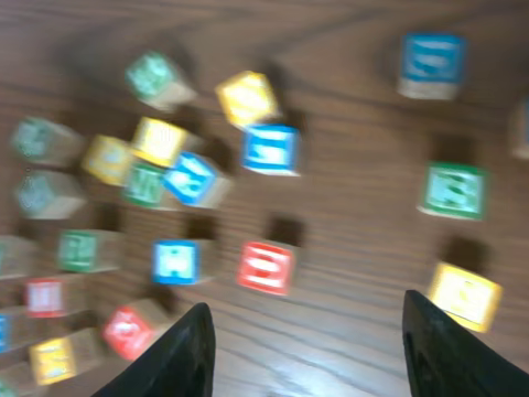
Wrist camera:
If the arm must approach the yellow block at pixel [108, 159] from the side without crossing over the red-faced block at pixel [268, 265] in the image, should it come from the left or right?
Left

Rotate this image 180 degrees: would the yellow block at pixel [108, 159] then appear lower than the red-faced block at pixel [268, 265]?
Yes

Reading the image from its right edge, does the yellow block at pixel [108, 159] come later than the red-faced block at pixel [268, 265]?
Yes

